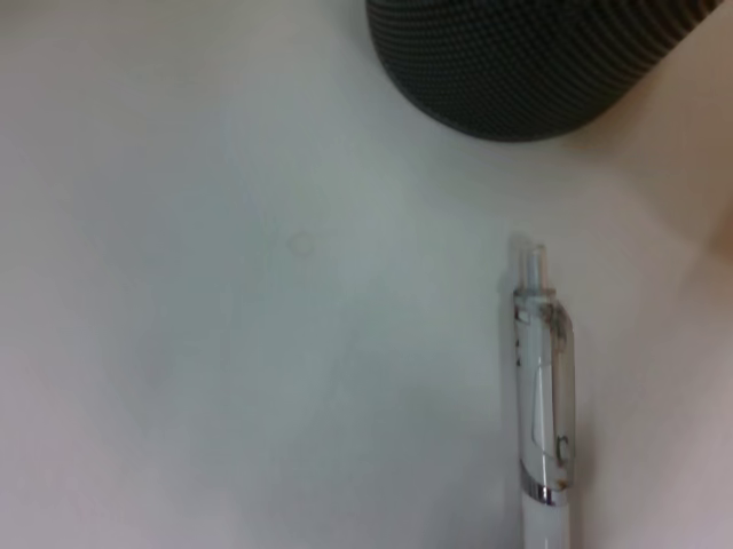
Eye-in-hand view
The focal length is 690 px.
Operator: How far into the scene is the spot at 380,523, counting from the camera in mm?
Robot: Approx. 181 mm.
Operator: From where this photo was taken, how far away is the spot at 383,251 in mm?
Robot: Approx. 185 mm.
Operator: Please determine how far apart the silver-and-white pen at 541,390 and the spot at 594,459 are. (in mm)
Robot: Approx. 23 mm.
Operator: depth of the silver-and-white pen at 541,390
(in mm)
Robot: Approx. 177 mm.
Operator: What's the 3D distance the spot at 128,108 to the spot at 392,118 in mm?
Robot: Approx. 72 mm.
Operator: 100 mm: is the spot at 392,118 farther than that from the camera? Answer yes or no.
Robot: Yes.
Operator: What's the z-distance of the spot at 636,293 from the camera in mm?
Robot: Approx. 181 mm.
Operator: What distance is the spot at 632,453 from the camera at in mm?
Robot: Approx. 179 mm.
